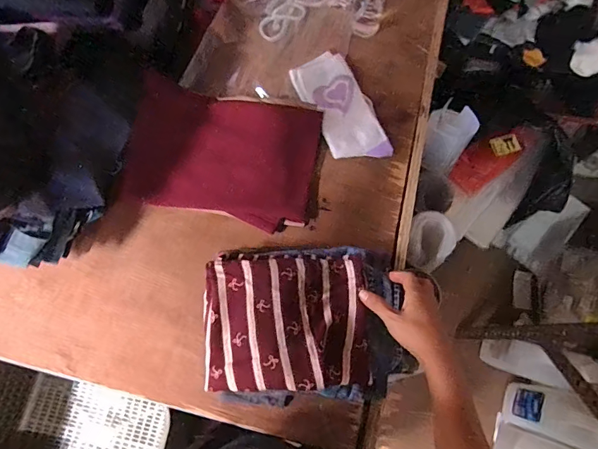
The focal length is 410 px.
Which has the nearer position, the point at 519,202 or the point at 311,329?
the point at 311,329

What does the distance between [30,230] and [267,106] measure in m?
0.379

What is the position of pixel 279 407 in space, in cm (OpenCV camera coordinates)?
(-2.5, 24.0, 53.2)

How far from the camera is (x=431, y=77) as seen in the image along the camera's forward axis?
697mm

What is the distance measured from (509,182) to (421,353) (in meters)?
0.832

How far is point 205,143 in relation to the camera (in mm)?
650

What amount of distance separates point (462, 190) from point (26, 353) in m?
0.966

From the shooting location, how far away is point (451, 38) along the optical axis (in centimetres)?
101.2

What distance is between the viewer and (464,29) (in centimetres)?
99.5

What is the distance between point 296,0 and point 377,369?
625 millimetres

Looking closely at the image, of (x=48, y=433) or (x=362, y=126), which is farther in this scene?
(x=48, y=433)

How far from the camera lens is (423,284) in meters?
0.503

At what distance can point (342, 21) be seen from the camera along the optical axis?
713 mm

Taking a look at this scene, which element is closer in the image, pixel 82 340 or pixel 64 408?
pixel 82 340

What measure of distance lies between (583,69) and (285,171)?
872 mm

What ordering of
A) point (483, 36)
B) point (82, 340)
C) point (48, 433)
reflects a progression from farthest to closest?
point (48, 433) > point (483, 36) > point (82, 340)

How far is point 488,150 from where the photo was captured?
1.046 m

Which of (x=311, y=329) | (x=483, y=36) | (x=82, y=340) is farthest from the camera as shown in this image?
(x=483, y=36)

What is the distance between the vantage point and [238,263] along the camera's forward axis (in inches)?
21.03

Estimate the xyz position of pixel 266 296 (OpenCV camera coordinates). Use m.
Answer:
(-0.041, 0.092, 0.518)

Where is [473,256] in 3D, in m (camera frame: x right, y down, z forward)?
(0.557, 0.102, 1.301)

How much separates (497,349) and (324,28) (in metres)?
0.934

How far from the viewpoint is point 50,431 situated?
1.108 m
